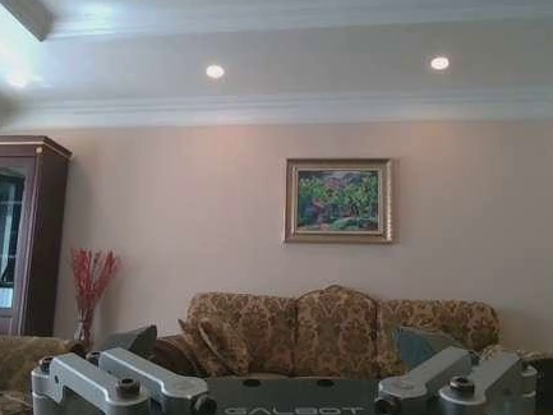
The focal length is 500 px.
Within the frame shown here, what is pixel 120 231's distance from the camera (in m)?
3.88

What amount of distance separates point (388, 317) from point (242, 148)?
5.523 ft

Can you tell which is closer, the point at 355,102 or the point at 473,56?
the point at 473,56

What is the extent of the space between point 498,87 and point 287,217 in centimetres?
183.4

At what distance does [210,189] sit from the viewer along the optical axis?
389.3 cm

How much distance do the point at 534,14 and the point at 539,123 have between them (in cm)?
112.2

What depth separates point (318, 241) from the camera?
12.206 feet

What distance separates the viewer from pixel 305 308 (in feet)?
11.08

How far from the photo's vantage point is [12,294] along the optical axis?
3473 mm

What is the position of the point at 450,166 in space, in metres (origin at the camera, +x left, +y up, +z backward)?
(-1.278, 0.301, -3.756)

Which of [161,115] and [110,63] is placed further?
[161,115]

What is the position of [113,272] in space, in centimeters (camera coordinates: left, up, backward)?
(125.4, -49.9, -376.4)

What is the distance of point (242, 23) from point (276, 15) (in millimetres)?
210

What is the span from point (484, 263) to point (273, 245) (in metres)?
1.50

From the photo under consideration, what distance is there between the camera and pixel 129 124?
4070 mm

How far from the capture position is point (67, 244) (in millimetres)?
3902

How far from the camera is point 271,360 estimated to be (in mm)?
3208

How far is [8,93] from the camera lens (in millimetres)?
4010

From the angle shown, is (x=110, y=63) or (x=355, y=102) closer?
(x=110, y=63)

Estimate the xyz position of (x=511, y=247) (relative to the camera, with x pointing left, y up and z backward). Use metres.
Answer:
(-1.656, -0.281, -3.590)

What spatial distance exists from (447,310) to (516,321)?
611 mm
